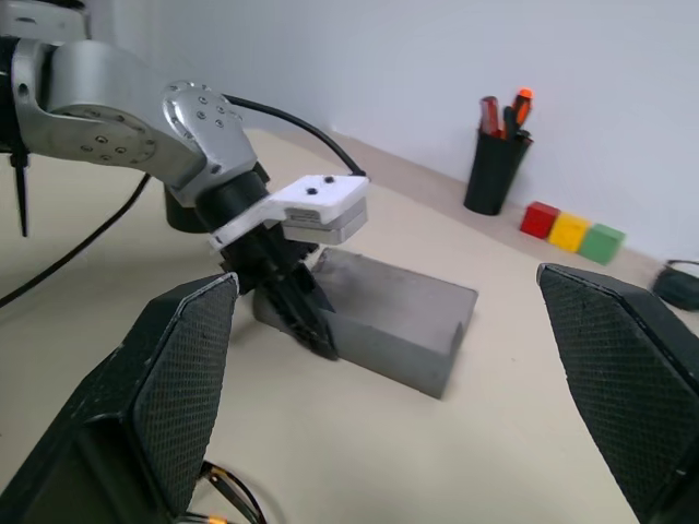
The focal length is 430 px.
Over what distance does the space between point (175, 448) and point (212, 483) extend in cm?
16.0

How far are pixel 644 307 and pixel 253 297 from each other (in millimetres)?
281

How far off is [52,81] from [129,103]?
1.44 inches

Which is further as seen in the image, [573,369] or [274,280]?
[274,280]

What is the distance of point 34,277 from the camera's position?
31.0 cm

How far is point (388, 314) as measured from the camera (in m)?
0.323

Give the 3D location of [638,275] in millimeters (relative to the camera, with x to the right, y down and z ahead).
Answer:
(373, 20, 552)

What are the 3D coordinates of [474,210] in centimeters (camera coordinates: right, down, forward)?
(19.6, -7.6, 66.6)

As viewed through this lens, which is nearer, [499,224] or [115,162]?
[115,162]

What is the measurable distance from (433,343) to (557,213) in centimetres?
40.8

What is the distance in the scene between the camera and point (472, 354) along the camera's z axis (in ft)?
1.107

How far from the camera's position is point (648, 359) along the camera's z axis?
0.214 feet

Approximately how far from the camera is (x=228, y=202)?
0.905 feet

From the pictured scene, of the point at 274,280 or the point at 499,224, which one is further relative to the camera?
the point at 499,224

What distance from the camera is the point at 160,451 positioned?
6.3 centimetres

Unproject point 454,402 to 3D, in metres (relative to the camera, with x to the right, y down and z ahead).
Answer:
(0.072, 0.095, 0.288)

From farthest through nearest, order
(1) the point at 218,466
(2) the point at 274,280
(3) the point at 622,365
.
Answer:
1. (2) the point at 274,280
2. (1) the point at 218,466
3. (3) the point at 622,365

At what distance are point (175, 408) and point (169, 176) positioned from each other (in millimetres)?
230

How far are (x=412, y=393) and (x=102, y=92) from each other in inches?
9.96

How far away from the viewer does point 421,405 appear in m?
0.280

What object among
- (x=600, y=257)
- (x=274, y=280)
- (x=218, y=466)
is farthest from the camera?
(x=600, y=257)

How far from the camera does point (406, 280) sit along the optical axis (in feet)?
1.169

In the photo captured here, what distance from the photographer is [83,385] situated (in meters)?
0.060
